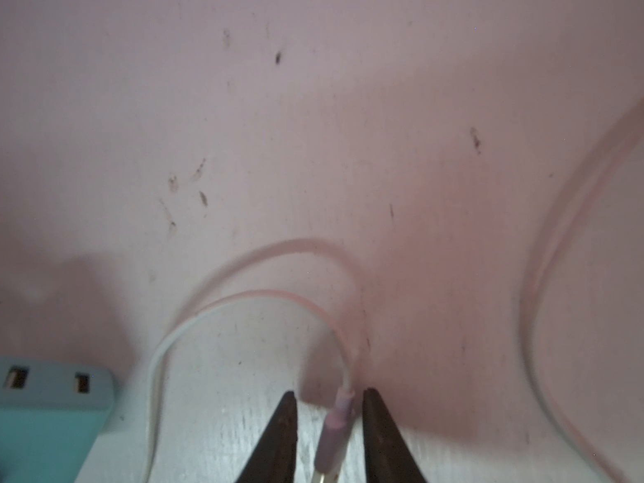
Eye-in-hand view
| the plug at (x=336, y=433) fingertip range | 0.8 centimeters |
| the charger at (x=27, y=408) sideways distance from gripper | 10.3 centimeters left |
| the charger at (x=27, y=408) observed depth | 9.3 centimeters |
